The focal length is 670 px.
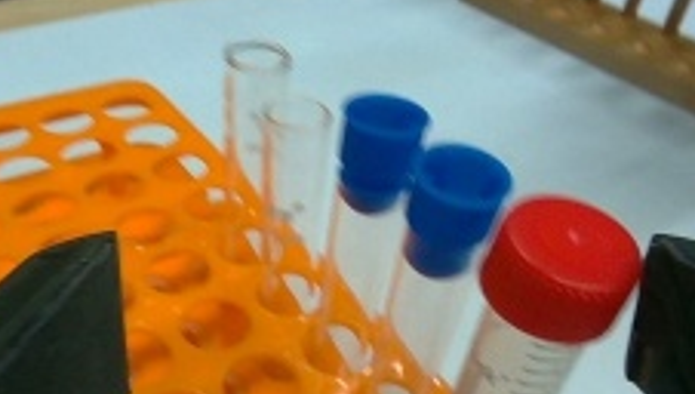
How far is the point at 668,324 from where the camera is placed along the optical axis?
86 mm

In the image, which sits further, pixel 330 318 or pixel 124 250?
pixel 124 250

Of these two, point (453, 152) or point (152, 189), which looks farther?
point (152, 189)

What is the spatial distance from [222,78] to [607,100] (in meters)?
0.224

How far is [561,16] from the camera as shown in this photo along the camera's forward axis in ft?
1.521

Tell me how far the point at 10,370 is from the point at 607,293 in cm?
7.1

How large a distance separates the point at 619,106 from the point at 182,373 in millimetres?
330

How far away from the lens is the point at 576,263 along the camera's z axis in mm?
90

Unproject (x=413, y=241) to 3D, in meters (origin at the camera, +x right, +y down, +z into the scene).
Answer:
(0.011, 0.008, 0.115)

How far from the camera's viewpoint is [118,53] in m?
0.386

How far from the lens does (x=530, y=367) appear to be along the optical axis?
0.099 metres

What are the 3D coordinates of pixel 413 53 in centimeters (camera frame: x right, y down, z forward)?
(4.1, -8.9, 42.8)

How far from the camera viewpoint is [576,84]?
0.418 meters

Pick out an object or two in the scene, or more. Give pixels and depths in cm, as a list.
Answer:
- red cap (561, 269): 8.9 cm

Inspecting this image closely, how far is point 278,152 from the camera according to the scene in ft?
0.491

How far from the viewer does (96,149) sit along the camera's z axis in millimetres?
231

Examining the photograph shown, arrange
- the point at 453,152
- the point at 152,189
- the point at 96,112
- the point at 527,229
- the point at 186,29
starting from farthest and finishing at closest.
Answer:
the point at 186,29
the point at 96,112
the point at 152,189
the point at 453,152
the point at 527,229

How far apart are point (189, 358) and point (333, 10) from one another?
35.2 cm
